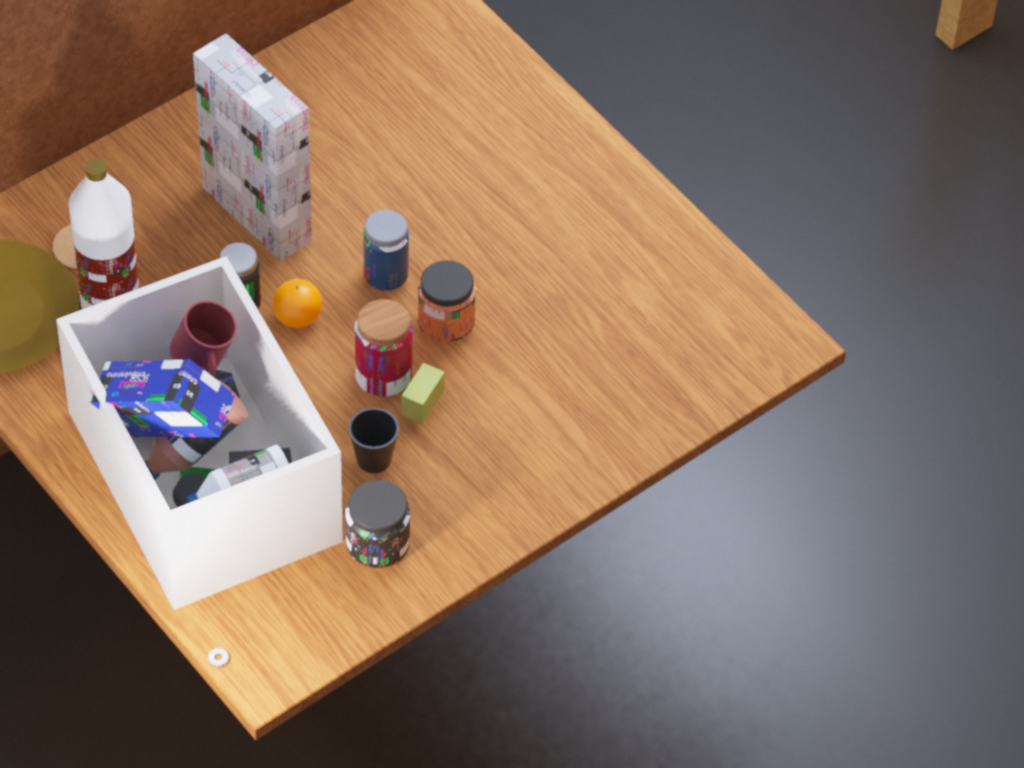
Depth to the surface at (416, 381), please. In meters, please. Answer in a sentence. It's about 4.9 meters away.
Depth-wise, which is further back, the bottle at (102, 237) or the surface at (43, 495)? Answer in a sentence. My answer is the surface at (43, 495).
From the camera's point of view, is the surface at (999, 15) more than 4.2 meters away? (Y/N) Y
At what distance from the camera does the surface at (100, 562) appear? In meters, please. Answer in a sentence. The surface at (100, 562) sits about 5.5 meters away.
What's the z-distance of the jar at (383, 348) from the camera? In meters, please. Tell me briefly. Roughly 4.8 meters from the viewpoint.
At what distance from the camera does the surface at (466, 276) appear? In meters, please. Answer in a sentence. The depth is 4.9 meters.
depth of the box at (254, 146)
In meters, please. Answer in a sentence. The camera is 4.9 meters from the box at (254, 146).
